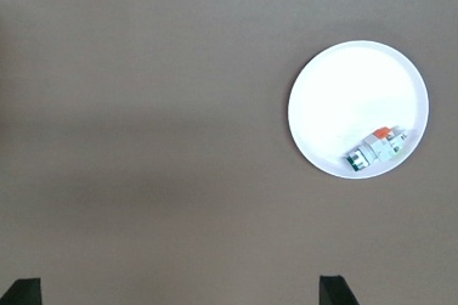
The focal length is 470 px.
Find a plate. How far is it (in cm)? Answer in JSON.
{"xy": [358, 88], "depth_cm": 62.9}
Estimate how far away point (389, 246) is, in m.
0.67
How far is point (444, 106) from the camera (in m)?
0.63
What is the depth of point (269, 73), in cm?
63.6
